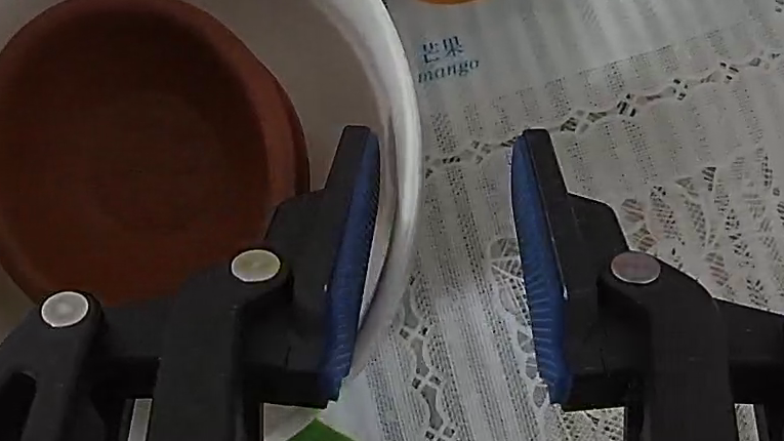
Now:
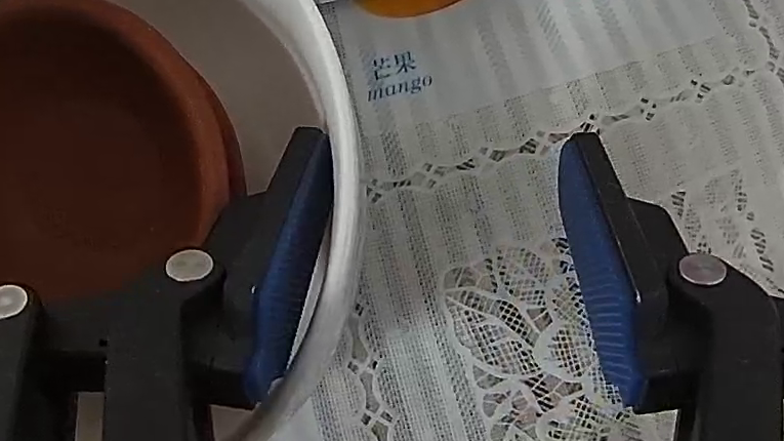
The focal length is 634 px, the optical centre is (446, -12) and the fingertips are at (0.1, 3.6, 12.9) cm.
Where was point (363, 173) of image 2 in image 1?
[414, 151]
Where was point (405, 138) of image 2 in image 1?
[454, 119]
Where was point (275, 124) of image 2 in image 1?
[336, 117]
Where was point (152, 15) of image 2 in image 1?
[219, 11]
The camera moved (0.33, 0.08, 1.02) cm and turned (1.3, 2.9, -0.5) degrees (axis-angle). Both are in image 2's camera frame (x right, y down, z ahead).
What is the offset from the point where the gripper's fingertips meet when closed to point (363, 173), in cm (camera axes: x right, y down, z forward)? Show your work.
In image 1: (414, 151)
Lens distortion: too large to triangulate
Depth by eye ≈ 14.5 cm
Right of the camera ≈ -2.0 cm
Down from the camera ≈ 4.4 cm
Offset = (right, down, depth) − fingertips = (-2.0, 4.4, 14.5) − (0.1, 3.6, 12.9) = (-2.1, 0.8, 1.6) cm
Would closing now pinch that exact spot? maybe
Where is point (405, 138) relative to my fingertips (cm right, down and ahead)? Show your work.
In image 1: (454, 119)
Lens distortion: small
With the camera's turn undone = (454, 119) rotated by (-1.3, -2.9, 0.5) degrees = (421, 134)
Shift in x = 421 − 405 = 16 px
Pixels from centre = 421 − 446 = -25 px
Depth = (focal length × move right − pixels from centre × move ahead) / shift = (634 × 0.33 − (-25) × 1.02) / 16 = (209.22 − (-25.5)) / 16 = 234.72 / 16 = 14.7 cm
Right of the camera = (x − centre x) × depth / focal length = (405 − 446) × 14.7 / 634 = -1.0 cm
Down from the camera = (y − centre y) × depth / focal length = (138 − (-12)) × 14.7 / 634 = 3.5 cm
Offset = (right, down, depth) − fingertips = (-1.0, 3.5, 14.7) − (0.1, 3.6, 12.9) = (-1.1, -0.1, 1.8) cm
Would closing now pinch that exact spot? no
